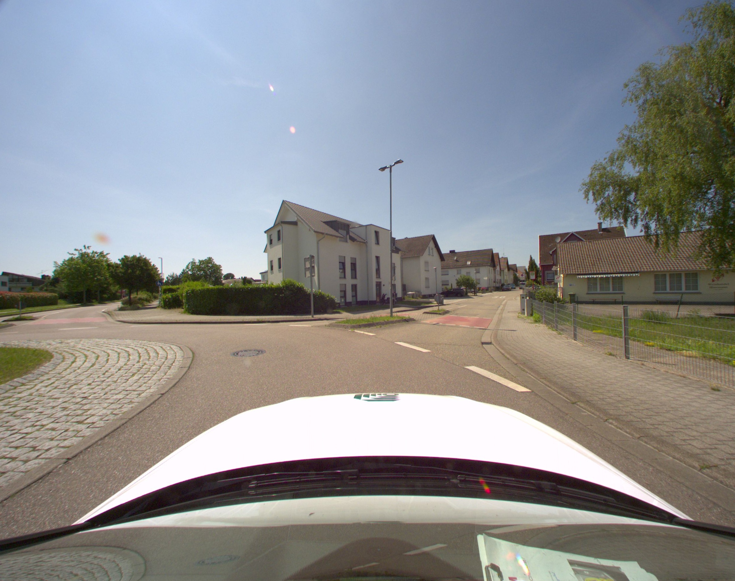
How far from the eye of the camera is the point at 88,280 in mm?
46322

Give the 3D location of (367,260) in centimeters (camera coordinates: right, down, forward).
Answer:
(-58, -304, 2987)

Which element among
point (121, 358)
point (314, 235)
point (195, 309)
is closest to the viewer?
point (121, 358)

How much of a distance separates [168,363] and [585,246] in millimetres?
36978

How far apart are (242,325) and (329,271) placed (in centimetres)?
1311

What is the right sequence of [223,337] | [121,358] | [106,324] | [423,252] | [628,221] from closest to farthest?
[121,358], [223,337], [628,221], [106,324], [423,252]

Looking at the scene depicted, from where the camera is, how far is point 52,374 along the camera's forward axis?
5044 mm

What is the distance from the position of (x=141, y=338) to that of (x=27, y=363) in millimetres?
4644

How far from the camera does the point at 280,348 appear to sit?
7.20 m

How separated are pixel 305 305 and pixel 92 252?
2103 inches

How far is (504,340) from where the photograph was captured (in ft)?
28.4

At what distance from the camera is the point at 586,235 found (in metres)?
46.5

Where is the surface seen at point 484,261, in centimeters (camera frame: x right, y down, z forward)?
(2909, -697, 7177)

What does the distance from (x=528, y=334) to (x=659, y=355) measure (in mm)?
3697

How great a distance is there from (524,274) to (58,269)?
73311 millimetres

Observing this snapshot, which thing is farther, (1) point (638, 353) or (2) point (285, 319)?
(2) point (285, 319)

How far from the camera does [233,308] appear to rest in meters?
19.1

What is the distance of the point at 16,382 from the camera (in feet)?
14.2

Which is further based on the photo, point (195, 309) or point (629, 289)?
point (629, 289)

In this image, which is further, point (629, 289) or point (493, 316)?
point (629, 289)

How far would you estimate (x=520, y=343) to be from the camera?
8090 mm

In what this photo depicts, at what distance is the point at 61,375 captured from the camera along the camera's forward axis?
16.1 ft

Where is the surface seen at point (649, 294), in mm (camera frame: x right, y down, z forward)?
(24468, 474, 24280)
